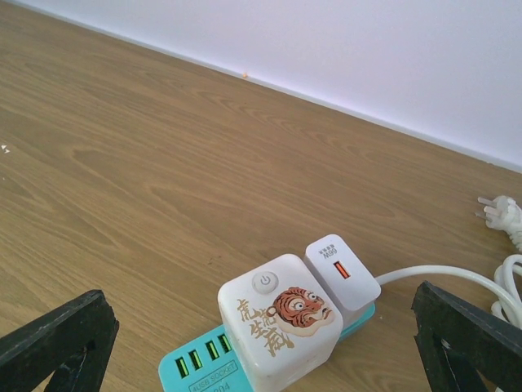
Prompt: which is closer to the gripper's fingertips, the plug seen at (352, 287) or the white socket block seen at (281, 322)? give the object's name.
Response: white socket block

Prompt: Gripper fingertips to the teal socket strip seen at (205, 365), straight line: at most 10 centimeters? Write 1 for yes and 0 for no.
Response: 0

